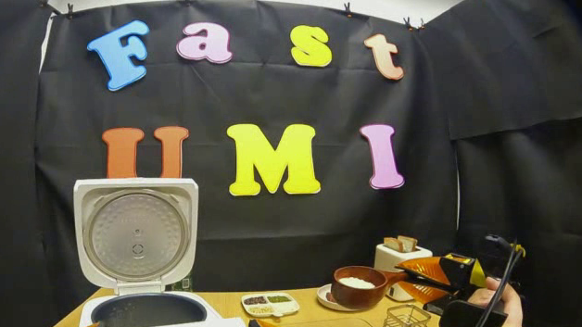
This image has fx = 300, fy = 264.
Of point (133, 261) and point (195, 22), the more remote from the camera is point (195, 22).
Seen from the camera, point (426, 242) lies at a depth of 42.7 in.
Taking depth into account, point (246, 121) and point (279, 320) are 29.2 in apart.
